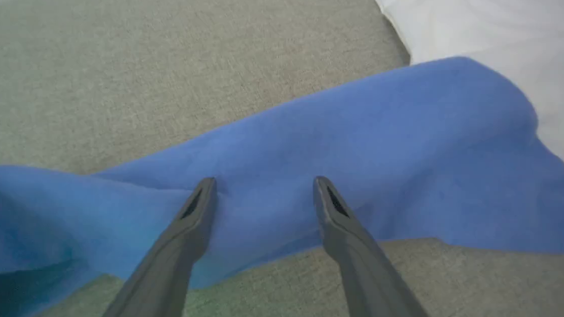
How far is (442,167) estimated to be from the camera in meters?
0.13

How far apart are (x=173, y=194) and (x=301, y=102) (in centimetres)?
7.5

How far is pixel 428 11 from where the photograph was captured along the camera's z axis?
0.18m

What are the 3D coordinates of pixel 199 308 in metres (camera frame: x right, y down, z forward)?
(-0.034, 0.062, 0.102)

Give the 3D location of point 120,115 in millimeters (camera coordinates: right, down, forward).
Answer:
(-89, -23, 133)

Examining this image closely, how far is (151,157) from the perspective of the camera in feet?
0.38

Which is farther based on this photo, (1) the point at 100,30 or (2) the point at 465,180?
(1) the point at 100,30

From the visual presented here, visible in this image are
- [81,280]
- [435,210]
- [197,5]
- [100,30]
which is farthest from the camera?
[197,5]

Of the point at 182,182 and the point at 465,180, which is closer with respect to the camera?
the point at 182,182

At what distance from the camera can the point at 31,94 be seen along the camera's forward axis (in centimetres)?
13.6

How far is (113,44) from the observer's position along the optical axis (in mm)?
161

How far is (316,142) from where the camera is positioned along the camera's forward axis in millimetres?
124

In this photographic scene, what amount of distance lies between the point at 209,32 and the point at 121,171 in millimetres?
115

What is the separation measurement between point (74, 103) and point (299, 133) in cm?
12.9

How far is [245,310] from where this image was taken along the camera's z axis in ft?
0.34

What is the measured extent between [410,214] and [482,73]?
0.09m

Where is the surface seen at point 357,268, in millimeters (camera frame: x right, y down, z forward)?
(20, 29, 68)

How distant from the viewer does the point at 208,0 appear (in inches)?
7.66

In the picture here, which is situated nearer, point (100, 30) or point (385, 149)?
point (385, 149)

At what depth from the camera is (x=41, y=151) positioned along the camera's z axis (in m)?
0.12

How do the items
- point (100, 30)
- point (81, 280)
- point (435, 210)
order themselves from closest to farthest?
point (81, 280) → point (435, 210) → point (100, 30)

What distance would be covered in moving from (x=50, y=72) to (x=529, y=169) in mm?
294

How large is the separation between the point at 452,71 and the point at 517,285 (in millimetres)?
115
